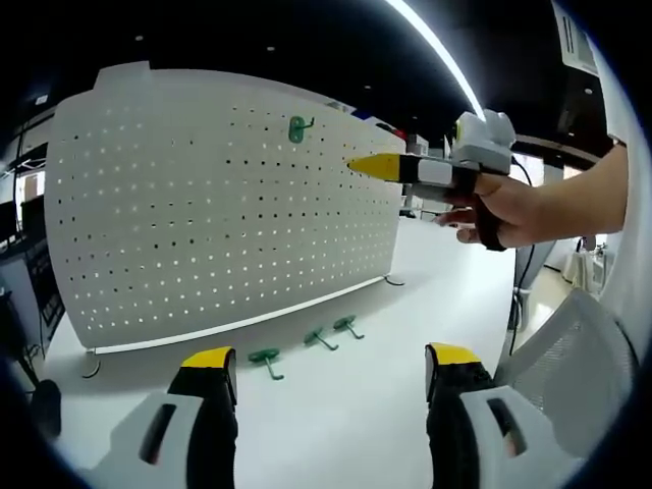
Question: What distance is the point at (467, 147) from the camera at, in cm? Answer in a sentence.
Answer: Seen from the camera, the point at (467, 147) lies at a depth of 17 centimeters.

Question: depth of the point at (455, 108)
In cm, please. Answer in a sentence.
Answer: The distance between the lens and the point at (455, 108) is 293 centimeters.

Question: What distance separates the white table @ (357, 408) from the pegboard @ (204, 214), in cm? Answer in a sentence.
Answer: Measured in 3D, the distance from the white table @ (357, 408) to the pegboard @ (204, 214) is 31 centimeters.

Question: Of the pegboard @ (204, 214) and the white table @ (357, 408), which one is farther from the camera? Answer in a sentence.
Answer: Seen from the camera, of the white table @ (357, 408) and the pegboard @ (204, 214) the further one is the pegboard.

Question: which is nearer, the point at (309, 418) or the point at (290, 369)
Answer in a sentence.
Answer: Of the point at (290, 369) and the point at (309, 418), the one nearer the lens is the point at (309, 418).

